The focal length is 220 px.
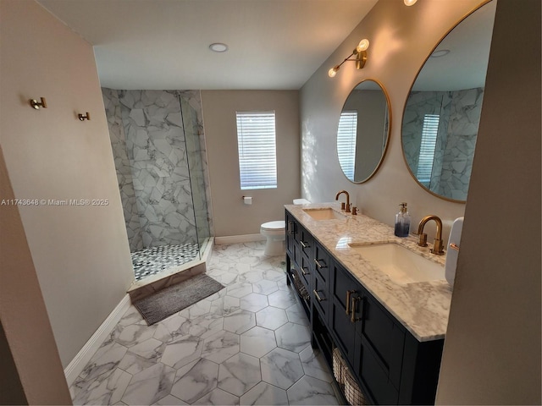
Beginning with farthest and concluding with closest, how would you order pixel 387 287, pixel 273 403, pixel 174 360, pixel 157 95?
pixel 157 95 → pixel 174 360 → pixel 273 403 → pixel 387 287

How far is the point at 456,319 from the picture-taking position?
491 mm

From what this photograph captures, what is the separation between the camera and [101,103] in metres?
2.03

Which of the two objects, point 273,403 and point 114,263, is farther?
point 114,263

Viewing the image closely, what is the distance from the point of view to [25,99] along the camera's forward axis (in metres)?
1.31

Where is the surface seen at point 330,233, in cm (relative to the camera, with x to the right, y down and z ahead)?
(40, 21, 148)

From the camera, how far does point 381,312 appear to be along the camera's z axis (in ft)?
2.71

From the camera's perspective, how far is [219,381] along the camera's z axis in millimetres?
1475

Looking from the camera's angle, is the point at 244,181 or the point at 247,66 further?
the point at 244,181

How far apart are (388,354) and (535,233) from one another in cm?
69

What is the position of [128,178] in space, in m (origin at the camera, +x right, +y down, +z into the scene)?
(-2.23, -0.39, 3.45)

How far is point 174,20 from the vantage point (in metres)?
1.67

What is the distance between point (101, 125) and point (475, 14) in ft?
8.73

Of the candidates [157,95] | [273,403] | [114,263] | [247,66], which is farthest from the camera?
[157,95]

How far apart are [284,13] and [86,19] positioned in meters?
1.46

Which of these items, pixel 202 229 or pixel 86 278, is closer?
pixel 86 278

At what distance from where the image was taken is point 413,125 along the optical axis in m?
1.33

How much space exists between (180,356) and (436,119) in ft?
7.53

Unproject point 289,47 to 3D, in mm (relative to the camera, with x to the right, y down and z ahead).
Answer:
(175, -1493, 2125)

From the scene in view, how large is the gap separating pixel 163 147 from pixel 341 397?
3.65 meters

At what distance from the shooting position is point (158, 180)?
11.8 feet

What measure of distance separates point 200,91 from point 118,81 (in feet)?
3.38

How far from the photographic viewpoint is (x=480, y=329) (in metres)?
0.44
